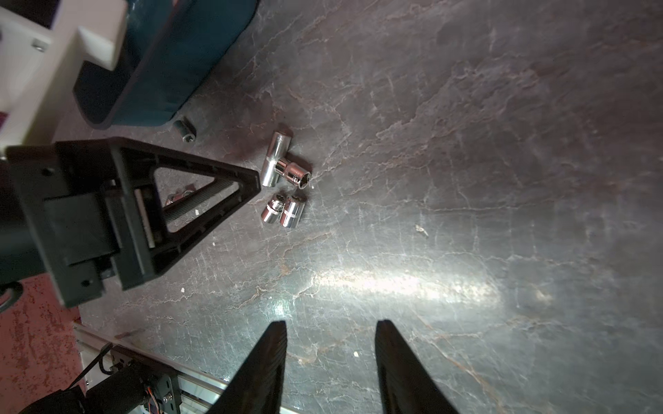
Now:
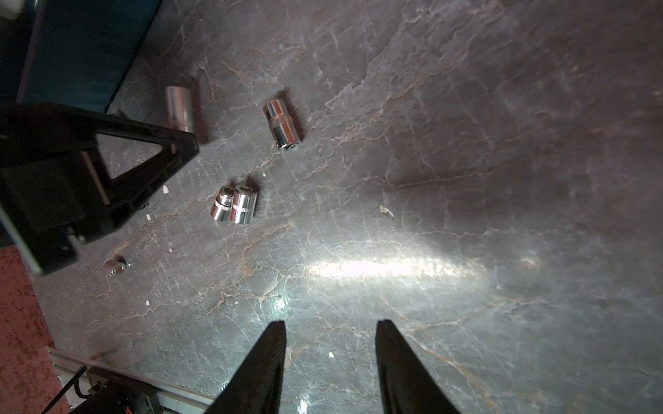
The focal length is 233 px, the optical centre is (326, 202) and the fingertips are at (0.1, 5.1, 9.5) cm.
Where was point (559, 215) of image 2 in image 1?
[575, 250]
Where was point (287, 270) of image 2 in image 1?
[323, 273]
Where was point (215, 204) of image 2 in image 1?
[266, 208]
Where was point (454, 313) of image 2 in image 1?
[476, 326]
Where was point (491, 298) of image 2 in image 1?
[511, 316]
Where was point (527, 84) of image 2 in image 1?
[554, 139]
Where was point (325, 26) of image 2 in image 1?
[383, 72]
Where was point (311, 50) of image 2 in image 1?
[369, 89]
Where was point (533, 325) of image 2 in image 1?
[547, 344]
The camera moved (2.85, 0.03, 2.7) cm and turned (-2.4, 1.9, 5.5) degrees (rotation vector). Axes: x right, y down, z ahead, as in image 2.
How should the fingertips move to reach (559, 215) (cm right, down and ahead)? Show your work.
Same point in image 1: (575, 250)
Lens distortion: small
Corrected for the turn = (575, 250) rotated by (2.4, -1.9, -5.5) degrees = (561, 216)
Shift in x = 561 - 559 = 2 px, too small to triangulate
Depth ≈ 11.7 cm
Right of the camera = (x - centre x) × depth / focal length = (559 - 326) × 11.7 / 233 = 11.7 cm
Down from the camera = (y - centre y) × depth / focal length = (215 - 202) × 11.7 / 233 = 0.7 cm
Offset = (right, down, depth) - fingertips = (11.7, 0.7, 11.7) - (0.1, 5.1, 9.5) = (11.6, -4.4, 2.2) cm
Between the fingers? no
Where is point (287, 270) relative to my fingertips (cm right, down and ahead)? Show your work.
Same point in image 1: (323, 273)
Lens distortion: small
Corrected for the turn = (323, 273) rotated by (2.4, -1.9, -5.5) degrees = (322, 263)
Shift in x = 322 - 287 = 35 px
Pixels from centre = 322 - 326 = -4 px
Depth = (focal length × move right - pixels from centre × move ahead) / shift = (233 × 2.85 - (-4) × 2.7) / 35 = (664.05 - (-10.8)) / 35 = 674.85 / 35 = 19.3 cm
Right of the camera ≈ -3.2 cm
Down from the camera ≈ 5.3 cm
Offset = (right, down, depth) - fingertips = (-3.2, 5.3, 19.3) - (0.1, 5.1, 9.5) = (-3.3, 0.2, 9.8) cm
Between the fingers? no
